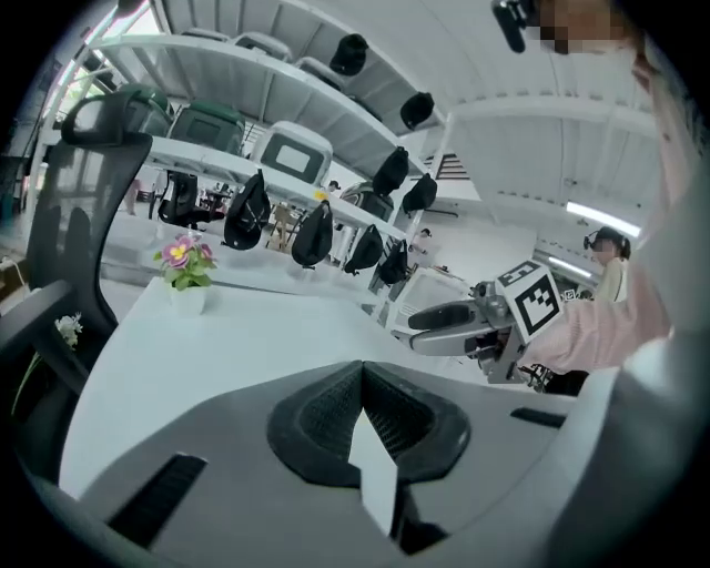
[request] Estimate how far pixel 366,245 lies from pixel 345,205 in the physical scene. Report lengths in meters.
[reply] approximately 0.194 m
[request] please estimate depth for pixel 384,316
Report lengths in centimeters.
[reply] approximately 121.8 cm
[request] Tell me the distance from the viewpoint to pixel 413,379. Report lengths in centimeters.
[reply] approximately 8.2 cm
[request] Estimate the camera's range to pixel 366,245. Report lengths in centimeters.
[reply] approximately 71.5 cm
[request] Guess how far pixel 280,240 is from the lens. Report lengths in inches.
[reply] approximately 87.8 in
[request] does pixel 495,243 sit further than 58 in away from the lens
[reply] yep
